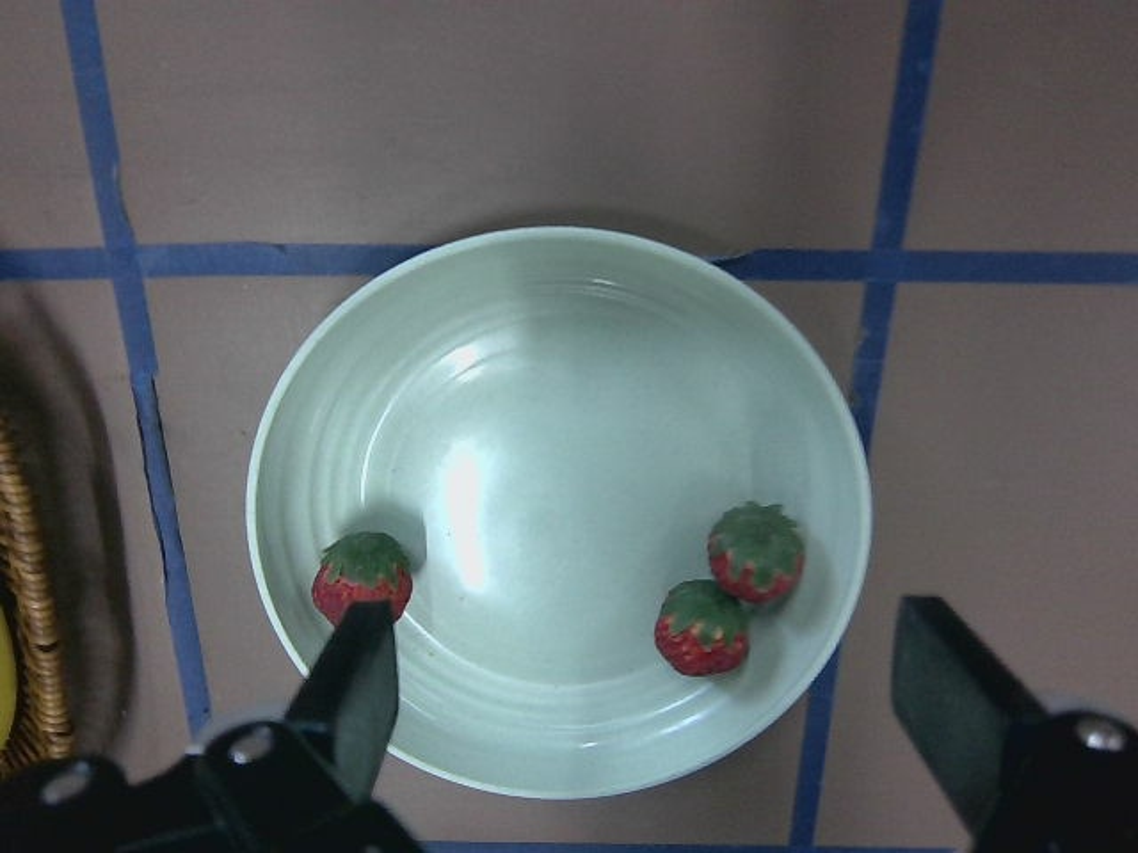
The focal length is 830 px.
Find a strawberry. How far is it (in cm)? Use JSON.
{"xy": [701, 622], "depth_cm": 26.6}
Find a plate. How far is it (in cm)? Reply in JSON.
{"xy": [543, 404], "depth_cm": 26.4}
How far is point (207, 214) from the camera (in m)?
0.250
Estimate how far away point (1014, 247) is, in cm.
25.2
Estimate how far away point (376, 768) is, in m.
0.132
